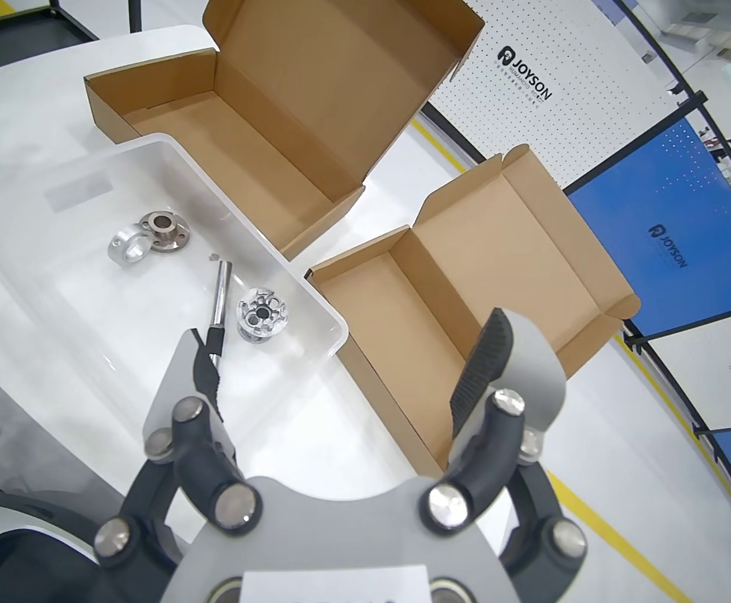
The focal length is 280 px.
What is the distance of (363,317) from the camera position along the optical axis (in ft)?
1.368

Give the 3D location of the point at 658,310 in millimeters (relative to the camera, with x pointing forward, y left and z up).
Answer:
(1719, -1863, -64)

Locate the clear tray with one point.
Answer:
(316, 297)

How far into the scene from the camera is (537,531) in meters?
0.063

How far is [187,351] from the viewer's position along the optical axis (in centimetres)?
9.6

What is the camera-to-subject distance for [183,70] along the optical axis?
36.5 centimetres

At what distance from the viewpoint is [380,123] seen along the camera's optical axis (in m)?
0.383

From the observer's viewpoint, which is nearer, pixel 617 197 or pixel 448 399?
pixel 448 399

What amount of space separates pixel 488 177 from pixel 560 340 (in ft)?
0.943

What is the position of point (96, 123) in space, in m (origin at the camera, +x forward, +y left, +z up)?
(0.317, 0.344, 0.226)

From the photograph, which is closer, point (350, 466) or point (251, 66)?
point (350, 466)

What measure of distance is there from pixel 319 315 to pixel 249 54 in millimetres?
418

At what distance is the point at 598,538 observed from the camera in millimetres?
1254

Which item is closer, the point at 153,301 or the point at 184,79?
the point at 153,301

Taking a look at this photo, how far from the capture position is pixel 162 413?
78 mm

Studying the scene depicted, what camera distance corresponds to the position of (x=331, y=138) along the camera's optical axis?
417mm

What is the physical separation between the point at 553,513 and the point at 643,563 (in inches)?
91.90

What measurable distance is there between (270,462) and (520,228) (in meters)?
0.484

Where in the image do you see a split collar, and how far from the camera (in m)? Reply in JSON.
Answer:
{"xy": [129, 249], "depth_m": 0.283}
